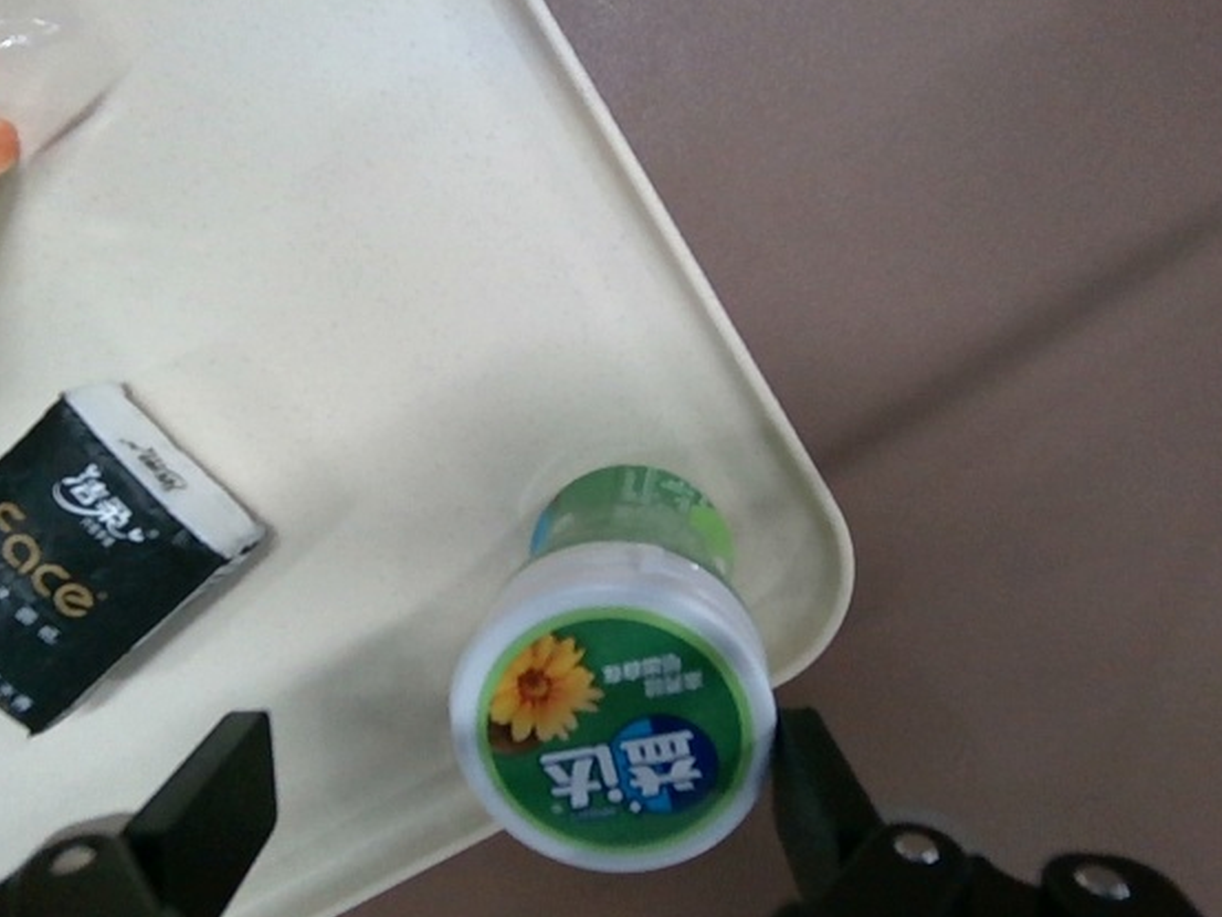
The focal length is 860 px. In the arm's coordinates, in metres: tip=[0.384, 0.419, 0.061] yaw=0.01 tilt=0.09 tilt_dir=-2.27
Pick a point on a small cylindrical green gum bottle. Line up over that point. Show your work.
Small cylindrical green gum bottle: pixel (613, 717)
Going straight down, the gripper lands at: (530, 717)
Gap right in the image ≈ 0.015 m
Gap up in the image ≈ 0.009 m
Image right, in the arm's axes = (cos(yaw), sin(yaw)) = (cos(0.01), sin(0.01)) = (1.000, 0.010)
Image up, in the arm's axes = (-sin(yaw), cos(yaw)) = (-0.010, 1.000)
Move = gap right × image right + gap up × image up = 0.015 × (1.000, 0.010) + 0.009 × (-0.010, 1.000) = (0.015, 0.009) m
New position = tip + move = (0.384, 0.419) + (0.015, 0.009) = (0.399, 0.428) m
Length of the move = √(0.015² + 0.009²) = 0.017 m
Lined up before the move (within 0.02 m)? 0.017 < 0.02, so yes
